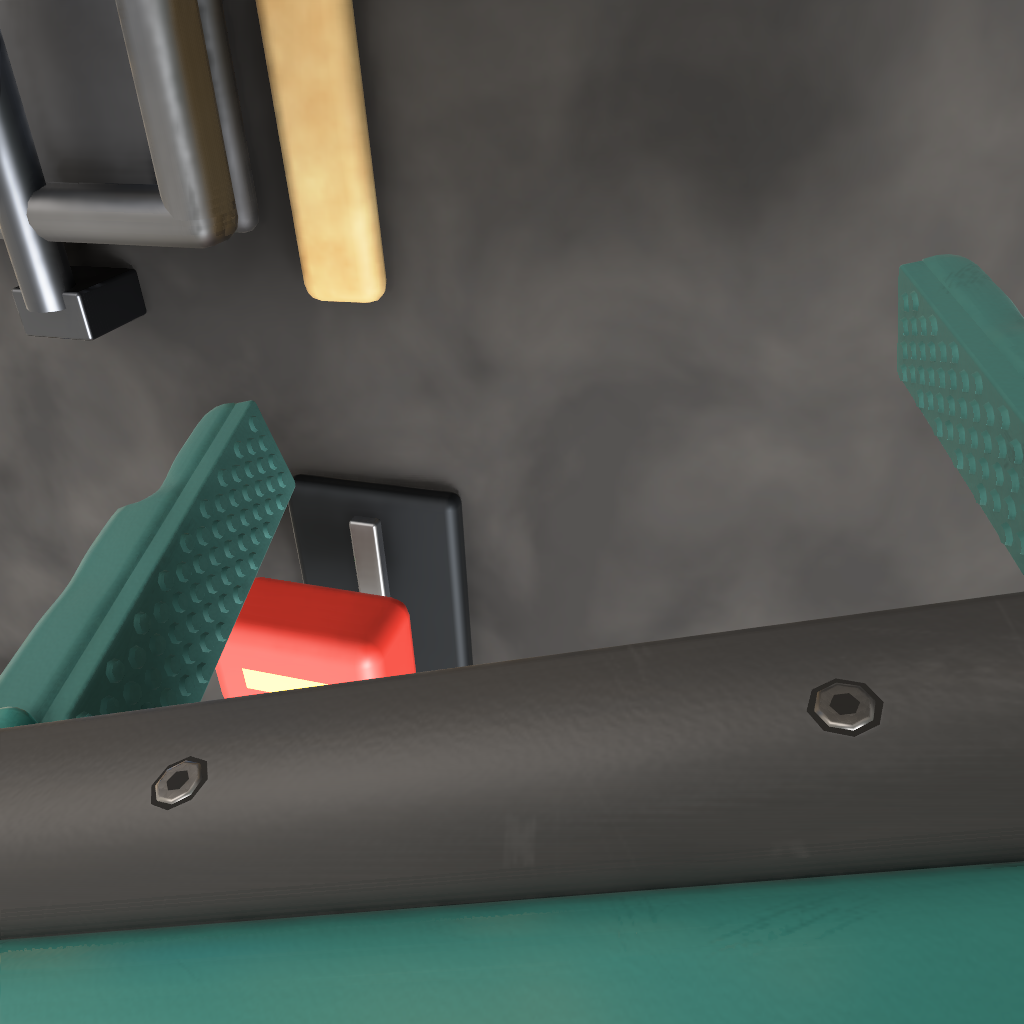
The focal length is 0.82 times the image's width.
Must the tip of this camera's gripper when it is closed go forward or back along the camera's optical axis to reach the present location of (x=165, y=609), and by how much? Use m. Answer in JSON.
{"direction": "back", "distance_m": 0.032}

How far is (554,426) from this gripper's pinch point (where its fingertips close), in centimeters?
5.7

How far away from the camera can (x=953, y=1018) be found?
4.1 centimetres

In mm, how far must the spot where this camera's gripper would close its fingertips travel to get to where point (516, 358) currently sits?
53

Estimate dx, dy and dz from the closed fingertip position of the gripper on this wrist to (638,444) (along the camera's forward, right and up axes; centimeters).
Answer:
(5.3, 2.1, -0.6)

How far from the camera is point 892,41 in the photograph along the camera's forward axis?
0.150 meters

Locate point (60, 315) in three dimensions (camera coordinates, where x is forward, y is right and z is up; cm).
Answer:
(20.5, -10.8, 4.7)

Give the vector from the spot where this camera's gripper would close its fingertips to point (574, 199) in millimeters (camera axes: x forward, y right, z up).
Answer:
(29, 4, 43)

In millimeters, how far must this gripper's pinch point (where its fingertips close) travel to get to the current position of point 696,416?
56

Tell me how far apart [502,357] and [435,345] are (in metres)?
0.017

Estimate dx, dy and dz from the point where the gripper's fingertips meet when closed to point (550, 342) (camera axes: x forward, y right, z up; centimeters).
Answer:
(4.6, 0.0, 1.7)

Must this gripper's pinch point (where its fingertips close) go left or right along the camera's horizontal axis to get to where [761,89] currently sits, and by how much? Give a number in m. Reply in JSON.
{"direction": "right", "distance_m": 0.037}

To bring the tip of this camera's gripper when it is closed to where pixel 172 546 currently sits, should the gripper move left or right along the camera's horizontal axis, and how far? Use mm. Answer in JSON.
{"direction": "left", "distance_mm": 58}

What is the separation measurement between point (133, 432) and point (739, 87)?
0.184 m

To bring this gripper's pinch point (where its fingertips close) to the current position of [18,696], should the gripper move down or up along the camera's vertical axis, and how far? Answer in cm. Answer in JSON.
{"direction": "down", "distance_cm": 4.4}

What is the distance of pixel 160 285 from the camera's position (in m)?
0.219

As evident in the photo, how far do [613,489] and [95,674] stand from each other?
0.135 meters

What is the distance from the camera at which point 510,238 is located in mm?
187

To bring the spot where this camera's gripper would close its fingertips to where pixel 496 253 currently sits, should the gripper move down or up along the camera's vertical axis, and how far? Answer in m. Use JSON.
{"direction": "up", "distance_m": 0.035}

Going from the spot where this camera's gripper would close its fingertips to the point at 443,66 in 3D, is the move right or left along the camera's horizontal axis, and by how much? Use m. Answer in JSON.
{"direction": "left", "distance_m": 0.023}
